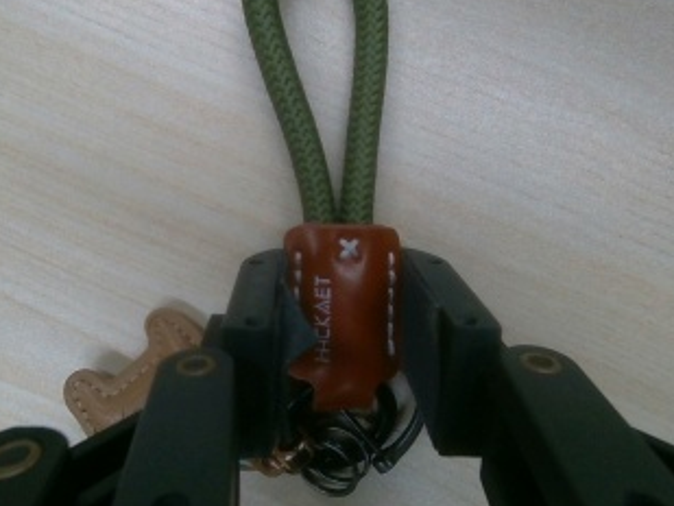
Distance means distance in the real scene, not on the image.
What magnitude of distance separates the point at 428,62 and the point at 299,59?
28mm

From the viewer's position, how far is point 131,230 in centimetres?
11.1

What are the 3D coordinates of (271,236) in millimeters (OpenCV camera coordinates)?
(-16, -4, 112)

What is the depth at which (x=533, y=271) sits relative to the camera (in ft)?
0.373

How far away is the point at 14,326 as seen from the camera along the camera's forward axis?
0.377 feet

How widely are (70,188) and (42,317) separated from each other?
0.112 ft

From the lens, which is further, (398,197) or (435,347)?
(398,197)

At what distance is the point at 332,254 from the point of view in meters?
0.079

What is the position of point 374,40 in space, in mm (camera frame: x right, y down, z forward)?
(7, -42, 96)

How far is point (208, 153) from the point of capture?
109 mm

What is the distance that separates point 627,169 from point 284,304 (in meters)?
0.084

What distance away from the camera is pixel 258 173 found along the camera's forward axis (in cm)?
11.0

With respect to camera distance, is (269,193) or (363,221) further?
(269,193)

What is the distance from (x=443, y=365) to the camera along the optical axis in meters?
0.073

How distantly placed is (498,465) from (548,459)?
0.017 meters

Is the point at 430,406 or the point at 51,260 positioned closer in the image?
the point at 430,406

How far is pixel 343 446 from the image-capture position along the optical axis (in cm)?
8.8

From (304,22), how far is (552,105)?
58mm

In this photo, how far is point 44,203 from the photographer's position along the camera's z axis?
11.0 cm

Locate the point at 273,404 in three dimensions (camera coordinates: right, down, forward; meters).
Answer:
(-0.010, 0.024, 0.073)

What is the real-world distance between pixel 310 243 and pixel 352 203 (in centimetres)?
1.2
